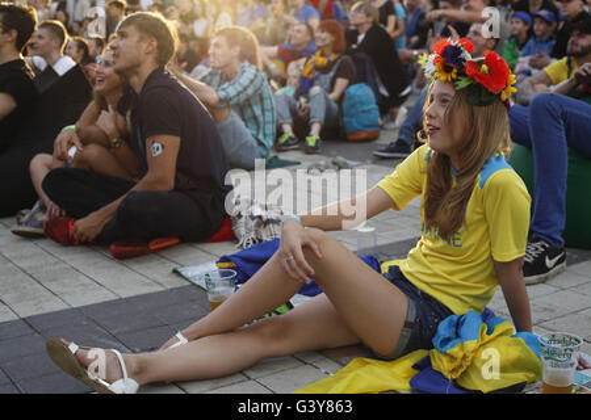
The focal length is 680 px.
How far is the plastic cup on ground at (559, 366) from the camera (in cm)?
239.1
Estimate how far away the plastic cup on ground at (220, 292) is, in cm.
317.6
